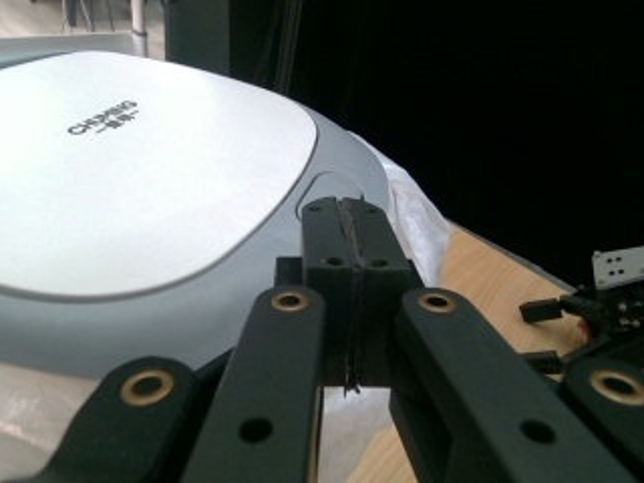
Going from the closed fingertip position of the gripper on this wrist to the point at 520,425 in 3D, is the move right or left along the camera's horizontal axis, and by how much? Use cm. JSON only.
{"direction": "right", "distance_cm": 1.7}

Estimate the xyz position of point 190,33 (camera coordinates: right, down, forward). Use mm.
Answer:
(-619, -974, 2016)

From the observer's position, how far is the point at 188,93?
201mm

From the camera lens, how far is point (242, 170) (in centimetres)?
16.2

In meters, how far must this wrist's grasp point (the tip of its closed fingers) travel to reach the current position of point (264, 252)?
0.03

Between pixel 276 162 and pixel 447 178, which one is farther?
pixel 447 178

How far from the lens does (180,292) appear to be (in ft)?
0.38

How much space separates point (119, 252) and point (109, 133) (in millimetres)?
64

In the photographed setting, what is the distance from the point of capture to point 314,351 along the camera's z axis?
6.5cm

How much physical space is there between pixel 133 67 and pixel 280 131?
0.09 m

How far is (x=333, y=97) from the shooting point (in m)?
1.65

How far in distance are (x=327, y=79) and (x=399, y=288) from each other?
1665mm

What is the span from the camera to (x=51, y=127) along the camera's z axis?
15.6 centimetres

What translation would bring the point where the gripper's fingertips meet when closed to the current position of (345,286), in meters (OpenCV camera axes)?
(-0.002, 0.007, -0.025)

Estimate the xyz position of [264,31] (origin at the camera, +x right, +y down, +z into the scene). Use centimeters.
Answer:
(-22.0, -79.8, 164.6)

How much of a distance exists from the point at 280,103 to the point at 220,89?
3.0cm

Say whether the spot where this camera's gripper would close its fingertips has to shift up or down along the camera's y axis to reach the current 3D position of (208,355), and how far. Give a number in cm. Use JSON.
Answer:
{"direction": "down", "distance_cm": 2.6}

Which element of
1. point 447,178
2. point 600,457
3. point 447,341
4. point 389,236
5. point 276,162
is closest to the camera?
point 600,457

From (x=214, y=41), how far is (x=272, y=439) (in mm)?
2132

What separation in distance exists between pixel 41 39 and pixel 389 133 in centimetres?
133.1

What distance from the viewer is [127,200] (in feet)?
0.44

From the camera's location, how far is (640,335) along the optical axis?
1.270 ft

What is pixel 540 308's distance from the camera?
0.49 meters

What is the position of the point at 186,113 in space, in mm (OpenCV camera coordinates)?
(-58, -55, 184)

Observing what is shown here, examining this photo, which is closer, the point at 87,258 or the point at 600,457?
the point at 600,457

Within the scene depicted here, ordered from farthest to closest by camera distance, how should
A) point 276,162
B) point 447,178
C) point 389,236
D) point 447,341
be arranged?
point 447,178
point 276,162
point 389,236
point 447,341
